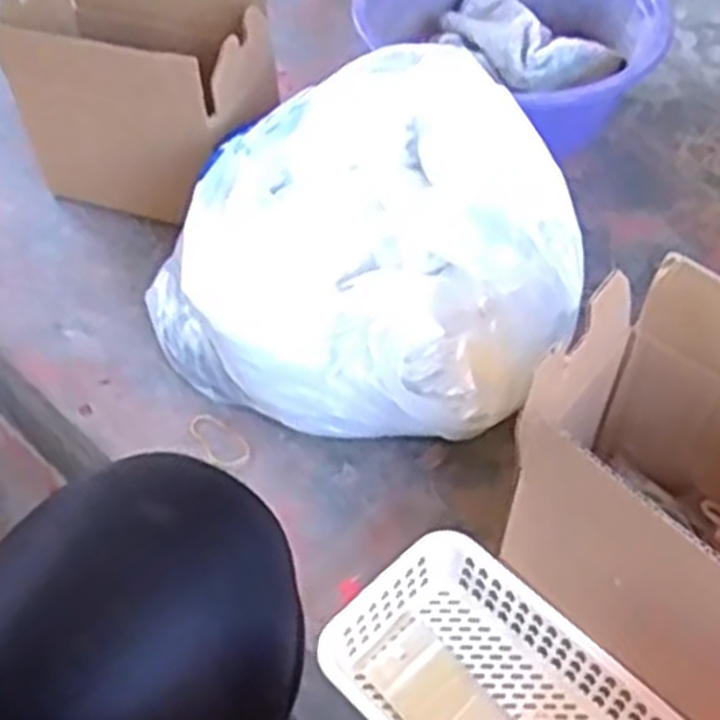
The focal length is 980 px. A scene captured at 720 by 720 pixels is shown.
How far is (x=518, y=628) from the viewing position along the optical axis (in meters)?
0.639

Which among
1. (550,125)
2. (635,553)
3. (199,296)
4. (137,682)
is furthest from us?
(550,125)

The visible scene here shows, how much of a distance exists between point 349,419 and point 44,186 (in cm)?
41.4

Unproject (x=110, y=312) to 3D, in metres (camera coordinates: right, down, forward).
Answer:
(-0.211, -0.040, 0.838)

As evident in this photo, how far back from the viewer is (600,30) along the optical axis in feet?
3.287

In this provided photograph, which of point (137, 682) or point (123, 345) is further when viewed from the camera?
point (123, 345)

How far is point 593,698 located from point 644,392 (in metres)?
0.198

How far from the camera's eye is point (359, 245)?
0.717 m

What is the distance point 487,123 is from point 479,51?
0.739 feet

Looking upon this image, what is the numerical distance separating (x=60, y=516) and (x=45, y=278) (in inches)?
19.34

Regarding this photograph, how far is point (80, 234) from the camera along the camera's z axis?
2.921 ft

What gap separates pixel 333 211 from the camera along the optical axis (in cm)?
72.9

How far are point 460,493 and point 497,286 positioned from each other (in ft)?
0.507

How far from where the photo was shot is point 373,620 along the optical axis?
633mm

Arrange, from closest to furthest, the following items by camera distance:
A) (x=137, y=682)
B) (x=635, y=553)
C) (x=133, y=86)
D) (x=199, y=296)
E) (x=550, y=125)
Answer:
(x=137, y=682) < (x=635, y=553) < (x=199, y=296) < (x=133, y=86) < (x=550, y=125)

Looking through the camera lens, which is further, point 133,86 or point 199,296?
point 133,86

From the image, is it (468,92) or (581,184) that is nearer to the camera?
(468,92)

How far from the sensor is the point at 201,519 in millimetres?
417

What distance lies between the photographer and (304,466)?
73.7 cm

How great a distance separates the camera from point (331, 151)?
2.450ft

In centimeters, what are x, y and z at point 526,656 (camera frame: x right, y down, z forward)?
(10.7, 19.1, 63.3)

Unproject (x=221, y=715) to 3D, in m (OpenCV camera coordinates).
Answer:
(-0.057, 0.147, 0.408)

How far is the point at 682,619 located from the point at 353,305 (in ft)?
0.916
